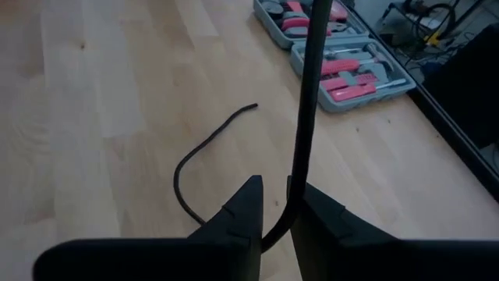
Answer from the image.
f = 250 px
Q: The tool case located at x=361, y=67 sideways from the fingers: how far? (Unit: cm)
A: 17.3 cm right
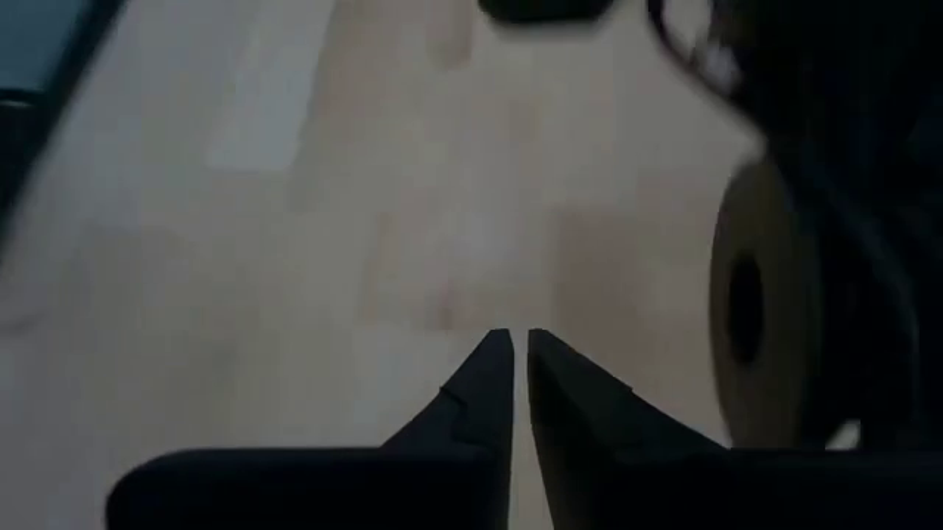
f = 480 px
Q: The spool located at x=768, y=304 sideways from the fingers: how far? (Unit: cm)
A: 5.5 cm right
